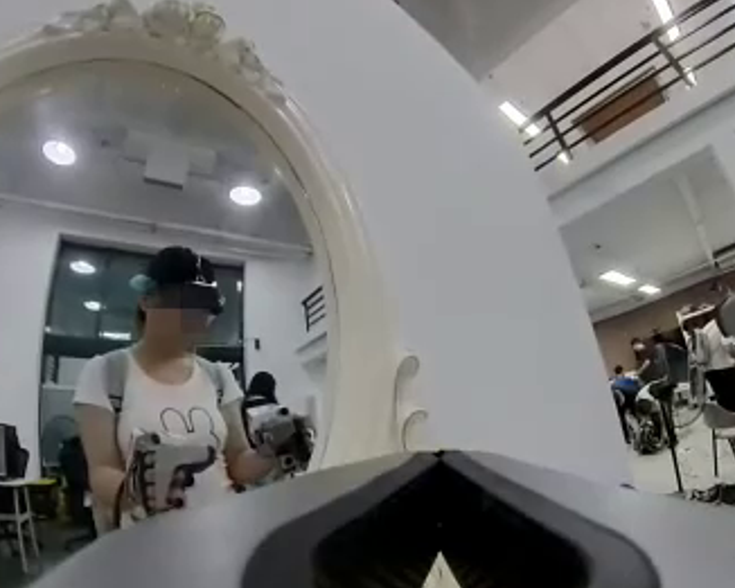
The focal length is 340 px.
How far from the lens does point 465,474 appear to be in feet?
0.29

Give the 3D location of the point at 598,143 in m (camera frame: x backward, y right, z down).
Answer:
(-2.516, 2.104, -1.425)

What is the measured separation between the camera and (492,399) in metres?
0.48

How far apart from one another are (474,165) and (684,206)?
381.5 centimetres

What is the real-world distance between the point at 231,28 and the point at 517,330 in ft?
2.18

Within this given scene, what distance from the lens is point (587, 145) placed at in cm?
276.7

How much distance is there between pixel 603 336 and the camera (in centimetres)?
447.9

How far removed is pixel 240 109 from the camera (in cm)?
40.6

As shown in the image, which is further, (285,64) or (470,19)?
(470,19)

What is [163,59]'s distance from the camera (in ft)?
1.15

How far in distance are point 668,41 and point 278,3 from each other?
3943 millimetres

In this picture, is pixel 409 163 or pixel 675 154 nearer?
pixel 409 163

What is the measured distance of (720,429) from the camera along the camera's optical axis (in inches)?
78.60

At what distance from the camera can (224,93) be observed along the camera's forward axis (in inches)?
15.58

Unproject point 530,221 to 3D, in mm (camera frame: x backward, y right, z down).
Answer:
(-836, 439, -197)

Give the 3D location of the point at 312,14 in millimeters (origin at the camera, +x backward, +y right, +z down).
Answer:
(-575, -135, -558)

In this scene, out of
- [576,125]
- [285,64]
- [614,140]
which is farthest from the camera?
[576,125]

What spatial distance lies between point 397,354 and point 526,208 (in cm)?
69.8

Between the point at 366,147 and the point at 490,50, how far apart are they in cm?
478.6

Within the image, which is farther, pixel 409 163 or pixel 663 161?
pixel 663 161

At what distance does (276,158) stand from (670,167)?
3.16m

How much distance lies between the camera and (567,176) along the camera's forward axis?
8.952ft

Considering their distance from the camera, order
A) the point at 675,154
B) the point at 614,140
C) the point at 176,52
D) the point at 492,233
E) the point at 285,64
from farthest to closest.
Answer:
1. the point at 614,140
2. the point at 675,154
3. the point at 492,233
4. the point at 285,64
5. the point at 176,52
